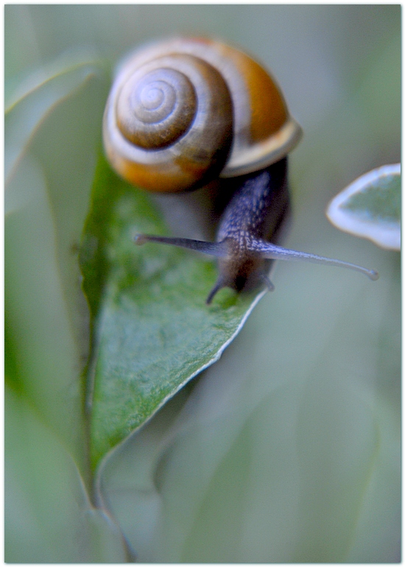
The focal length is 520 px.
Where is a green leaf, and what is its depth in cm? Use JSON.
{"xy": [145, 311], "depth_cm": 5.7}
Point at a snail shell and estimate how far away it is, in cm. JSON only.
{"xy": [194, 116], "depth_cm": 5.6}
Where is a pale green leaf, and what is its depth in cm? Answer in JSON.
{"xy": [371, 207], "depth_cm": 5.8}
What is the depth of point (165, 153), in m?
0.057
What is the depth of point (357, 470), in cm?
5.6
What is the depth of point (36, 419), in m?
0.055
